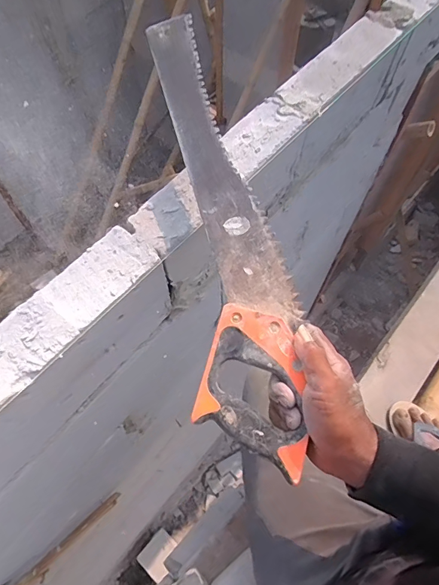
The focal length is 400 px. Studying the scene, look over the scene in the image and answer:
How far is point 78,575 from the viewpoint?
2168mm

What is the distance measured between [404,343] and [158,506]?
2.06 m

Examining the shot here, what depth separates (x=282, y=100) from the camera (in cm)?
58.7

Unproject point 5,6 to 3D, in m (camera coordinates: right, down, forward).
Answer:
(-1.147, -1.529, 2.155)

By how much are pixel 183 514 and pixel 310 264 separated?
1790 mm

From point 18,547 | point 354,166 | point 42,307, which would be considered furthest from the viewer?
point 354,166

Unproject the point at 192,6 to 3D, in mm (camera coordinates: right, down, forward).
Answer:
(-150, -1603, 2261)

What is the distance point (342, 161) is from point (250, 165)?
1.912 feet

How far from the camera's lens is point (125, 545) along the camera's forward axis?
7.720 ft

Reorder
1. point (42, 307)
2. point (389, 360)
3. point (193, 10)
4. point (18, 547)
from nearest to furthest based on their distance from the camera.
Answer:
point (42, 307)
point (18, 547)
point (389, 360)
point (193, 10)

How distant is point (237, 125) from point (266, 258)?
0.24m

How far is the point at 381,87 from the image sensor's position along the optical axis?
0.75m

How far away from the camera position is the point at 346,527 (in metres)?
0.46

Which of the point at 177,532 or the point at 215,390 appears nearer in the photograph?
the point at 215,390

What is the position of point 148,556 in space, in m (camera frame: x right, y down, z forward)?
(-0.405, 1.494, 2.286)

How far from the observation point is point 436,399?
0.92 meters

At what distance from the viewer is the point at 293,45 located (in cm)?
202.7

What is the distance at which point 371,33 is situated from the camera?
64.6 cm

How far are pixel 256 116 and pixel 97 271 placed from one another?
312 millimetres

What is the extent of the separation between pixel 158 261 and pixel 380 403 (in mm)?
667

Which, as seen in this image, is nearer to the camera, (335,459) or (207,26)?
(335,459)

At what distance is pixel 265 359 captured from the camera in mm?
390
